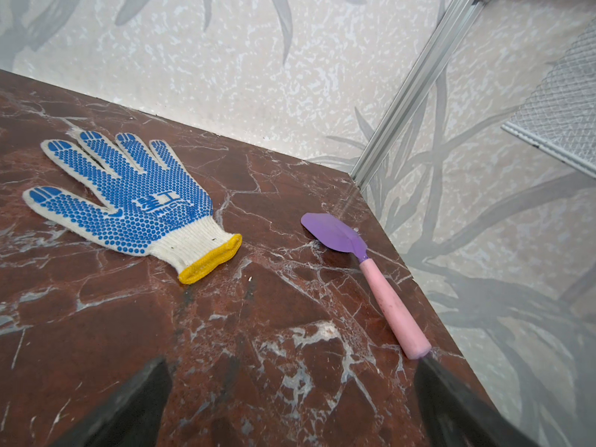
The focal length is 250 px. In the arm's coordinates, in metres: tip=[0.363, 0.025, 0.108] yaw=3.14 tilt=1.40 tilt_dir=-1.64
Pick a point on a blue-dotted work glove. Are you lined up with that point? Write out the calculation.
Blue-dotted work glove: at (126, 197)
Where the gripper would land if lowered straight down: below the picture
Offset right in the picture ≈ -0.136 m
Offset up in the picture ≈ 0.169 m
Picture right, in the arm's axes = (cos(yaw), sin(yaw)) = (cos(3.14), sin(3.14)) = (-1.000, 0.002)
Picture up, in the arm's axes = (-sin(yaw), cos(yaw)) = (-0.002, -1.000)
Move = offset right * picture right + offset up * picture up = -0.136 * (-1.000, 0.002) + 0.169 * (-0.002, -1.000) = (0.136, -0.169) m
New position = tip + move = (0.363, 0.025) + (0.136, -0.169) = (0.499, -0.144) m
Distance to move = sqrt(0.136^2 + (-0.169)^2) = 0.217 m
Lined up (within 0.02 m)? 0.217 >= 0.02, so no
